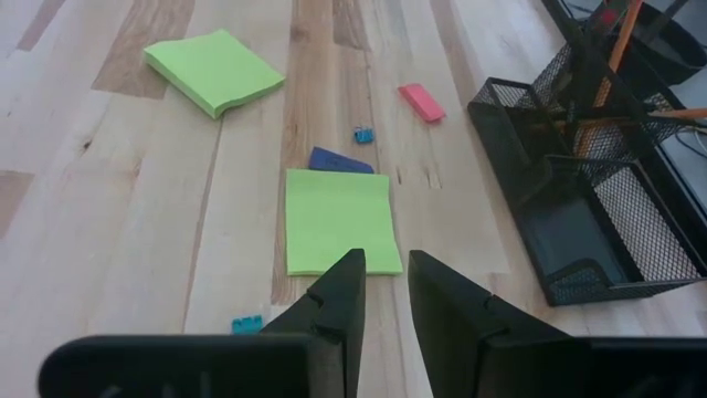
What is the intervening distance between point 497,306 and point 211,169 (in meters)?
0.216

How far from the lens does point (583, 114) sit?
0.310 meters

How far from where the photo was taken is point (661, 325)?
284 mm

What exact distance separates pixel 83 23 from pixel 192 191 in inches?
6.94

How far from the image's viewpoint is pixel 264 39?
328mm

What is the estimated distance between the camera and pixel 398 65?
36.7 cm

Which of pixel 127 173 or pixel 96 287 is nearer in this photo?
pixel 96 287

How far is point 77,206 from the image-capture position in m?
0.203

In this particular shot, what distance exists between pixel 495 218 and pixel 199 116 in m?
0.244

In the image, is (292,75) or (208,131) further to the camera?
(292,75)

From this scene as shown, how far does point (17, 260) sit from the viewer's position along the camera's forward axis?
7.09 inches

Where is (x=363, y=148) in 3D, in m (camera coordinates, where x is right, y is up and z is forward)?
(0.006, 0.044, 0.292)

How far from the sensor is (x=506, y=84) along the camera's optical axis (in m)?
0.340

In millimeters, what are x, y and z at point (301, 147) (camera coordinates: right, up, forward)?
(-42, 42, 273)

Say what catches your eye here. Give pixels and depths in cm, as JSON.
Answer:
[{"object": "organizer", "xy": [646, 221], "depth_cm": 32.1}, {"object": "worktop", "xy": [111, 254], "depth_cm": 19.4}]

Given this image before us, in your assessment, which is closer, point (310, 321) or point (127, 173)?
point (310, 321)

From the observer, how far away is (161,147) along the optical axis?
23.8cm

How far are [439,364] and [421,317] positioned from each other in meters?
0.014
